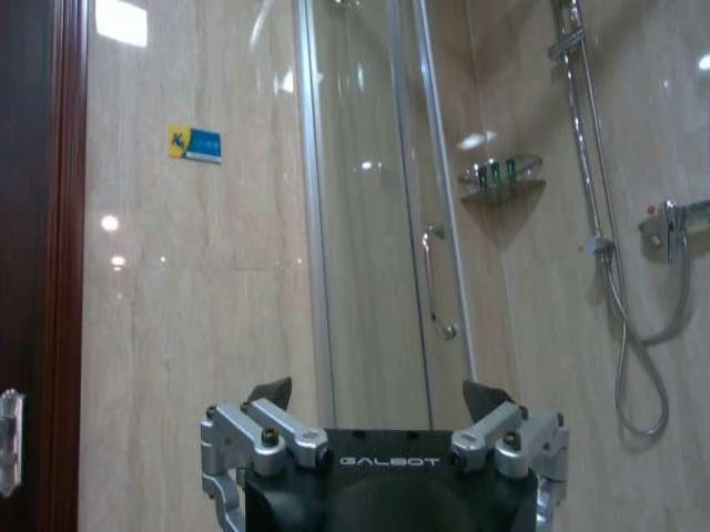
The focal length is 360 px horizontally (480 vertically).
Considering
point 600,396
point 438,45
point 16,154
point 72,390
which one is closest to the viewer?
point 72,390

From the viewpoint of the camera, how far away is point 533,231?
4.543ft

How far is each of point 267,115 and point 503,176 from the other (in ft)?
2.972

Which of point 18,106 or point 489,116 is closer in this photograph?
point 18,106

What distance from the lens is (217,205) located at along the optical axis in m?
0.901

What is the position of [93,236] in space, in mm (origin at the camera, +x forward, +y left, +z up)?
(752, 567, 52)

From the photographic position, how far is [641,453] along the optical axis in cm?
106.4

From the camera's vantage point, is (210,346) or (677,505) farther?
(677,505)

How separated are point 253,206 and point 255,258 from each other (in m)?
0.107

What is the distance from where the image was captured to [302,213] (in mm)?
1021

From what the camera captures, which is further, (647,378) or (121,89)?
(647,378)

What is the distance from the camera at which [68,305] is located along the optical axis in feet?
2.284

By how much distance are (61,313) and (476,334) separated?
1183 mm

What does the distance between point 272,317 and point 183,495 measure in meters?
0.349

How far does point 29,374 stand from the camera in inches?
28.74

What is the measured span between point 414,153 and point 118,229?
64.8 cm

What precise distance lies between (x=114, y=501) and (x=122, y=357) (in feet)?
0.685

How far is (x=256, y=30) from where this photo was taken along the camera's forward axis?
3.422 ft

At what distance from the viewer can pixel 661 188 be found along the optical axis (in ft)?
3.485

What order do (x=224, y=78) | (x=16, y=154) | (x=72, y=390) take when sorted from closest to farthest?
(x=72, y=390)
(x=16, y=154)
(x=224, y=78)

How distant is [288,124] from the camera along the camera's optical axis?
1.046 meters

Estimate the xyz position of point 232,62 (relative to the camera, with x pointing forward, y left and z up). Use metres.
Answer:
(0.987, 0.357, 0.427)

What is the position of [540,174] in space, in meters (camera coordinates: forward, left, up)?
(1.364, -0.676, 0.270)
